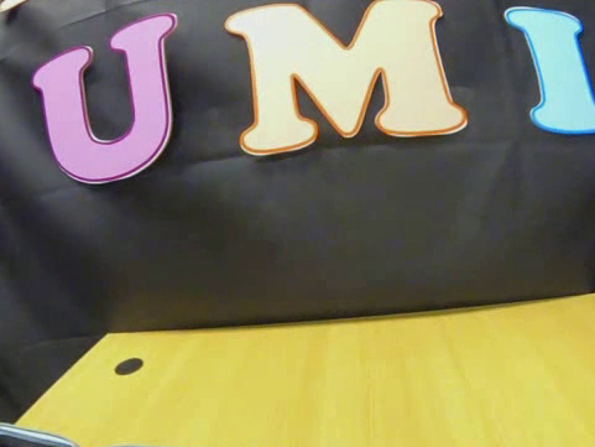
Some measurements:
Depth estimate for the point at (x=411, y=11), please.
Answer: around 57.2 cm
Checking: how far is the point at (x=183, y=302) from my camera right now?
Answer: around 68.5 cm
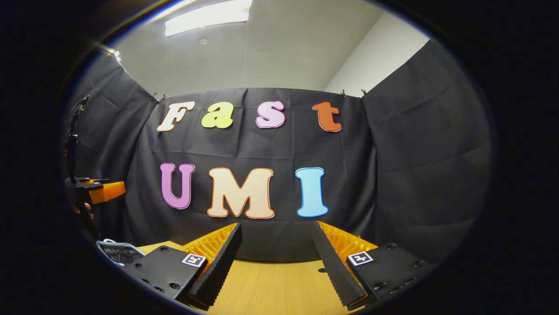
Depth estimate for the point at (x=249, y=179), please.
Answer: around 74.5 cm
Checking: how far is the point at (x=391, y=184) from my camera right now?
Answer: around 65.5 cm
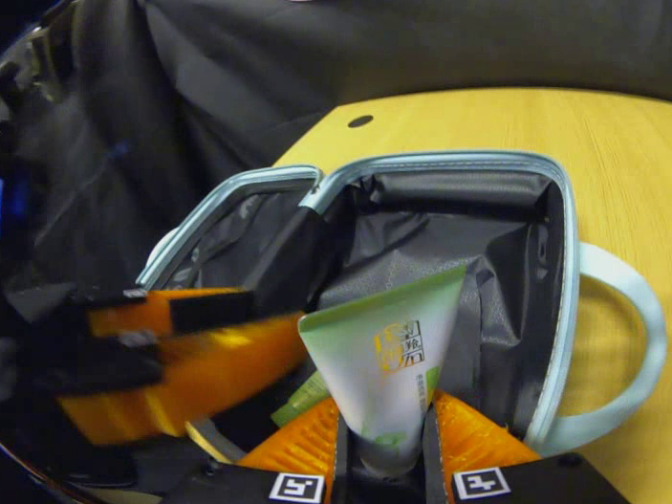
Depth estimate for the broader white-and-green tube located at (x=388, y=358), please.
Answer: around 9.2 cm
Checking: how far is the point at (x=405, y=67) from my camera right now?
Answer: around 51.7 cm
